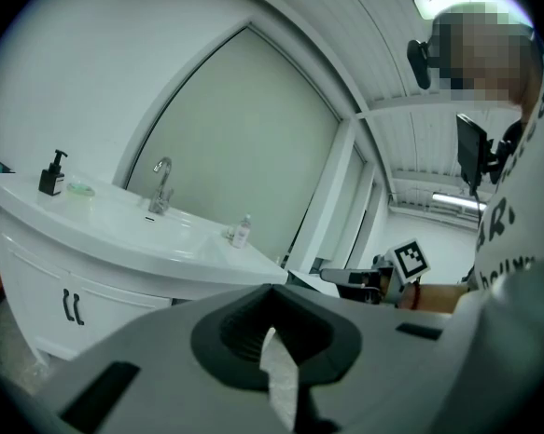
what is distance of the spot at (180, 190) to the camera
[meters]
Around 0.824 m.
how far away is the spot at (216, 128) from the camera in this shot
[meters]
Roughly 0.848 m from the viewpoint.
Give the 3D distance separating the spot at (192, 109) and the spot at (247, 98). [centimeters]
43.9 cm
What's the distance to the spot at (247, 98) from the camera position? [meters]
The camera is 0.901 m from the spot at (247, 98).
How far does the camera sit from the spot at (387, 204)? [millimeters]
The camera is 3260 mm from the spot at (387, 204).
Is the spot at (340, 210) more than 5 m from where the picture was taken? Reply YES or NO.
NO
